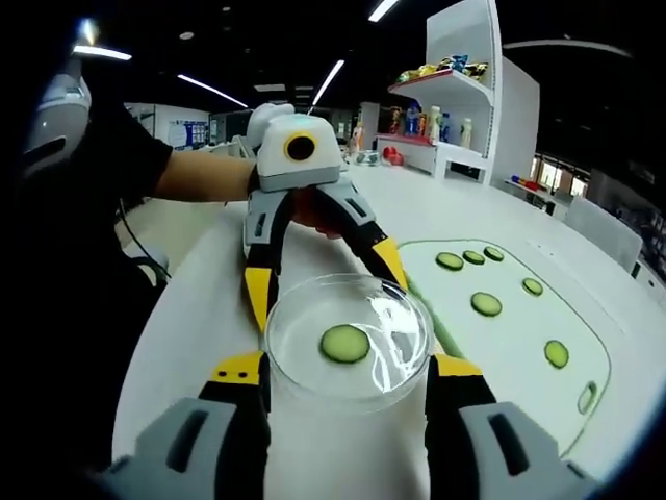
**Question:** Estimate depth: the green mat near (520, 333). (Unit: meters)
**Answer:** 0.138 meters

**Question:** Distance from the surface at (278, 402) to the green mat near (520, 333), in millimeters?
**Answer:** 198 millimeters

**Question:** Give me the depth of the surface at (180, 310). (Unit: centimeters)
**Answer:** 14.8 centimeters

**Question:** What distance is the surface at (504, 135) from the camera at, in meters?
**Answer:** 1.900 meters

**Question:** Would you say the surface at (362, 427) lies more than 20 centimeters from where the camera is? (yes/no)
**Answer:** no

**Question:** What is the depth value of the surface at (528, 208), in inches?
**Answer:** 26.0 inches

